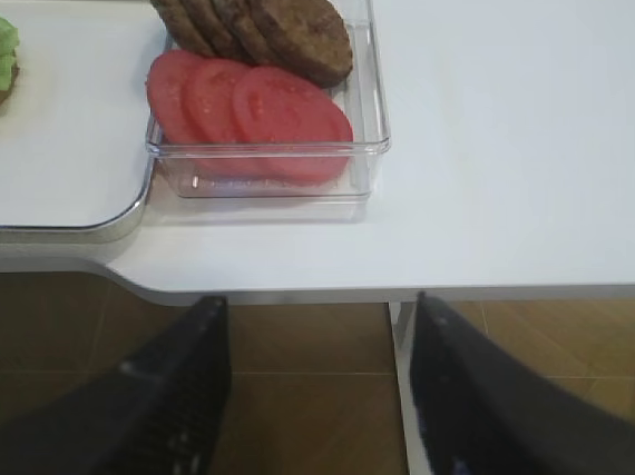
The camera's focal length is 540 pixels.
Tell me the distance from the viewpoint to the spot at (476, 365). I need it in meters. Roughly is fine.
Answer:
About 0.09 m from the camera.
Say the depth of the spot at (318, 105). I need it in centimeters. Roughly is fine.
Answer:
It's roughly 35 cm from the lens.
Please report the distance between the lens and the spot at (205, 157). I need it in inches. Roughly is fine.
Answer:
12 in or so.
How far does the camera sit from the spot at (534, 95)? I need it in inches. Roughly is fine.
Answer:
Estimated at 15 in.
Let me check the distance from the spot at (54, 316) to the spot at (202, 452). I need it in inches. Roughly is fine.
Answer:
About 48 in apart.
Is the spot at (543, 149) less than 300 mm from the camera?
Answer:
No.
